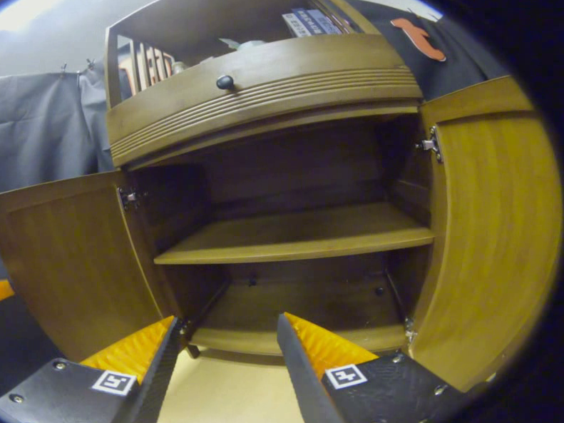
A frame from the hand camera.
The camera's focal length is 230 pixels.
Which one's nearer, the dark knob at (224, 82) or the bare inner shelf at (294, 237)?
the dark knob

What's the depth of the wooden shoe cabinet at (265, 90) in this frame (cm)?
approx. 25.8 centimeters

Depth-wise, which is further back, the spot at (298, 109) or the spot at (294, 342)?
the spot at (298, 109)

